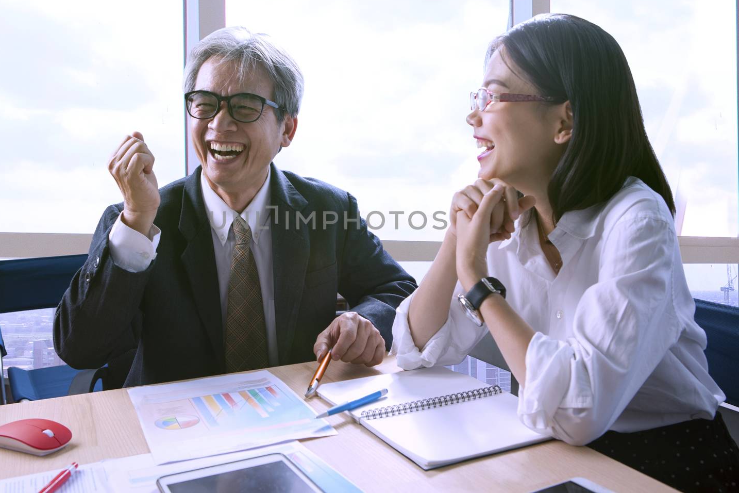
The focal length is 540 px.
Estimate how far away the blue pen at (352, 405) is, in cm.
93.1
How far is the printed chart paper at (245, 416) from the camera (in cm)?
91.3
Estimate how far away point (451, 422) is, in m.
0.894
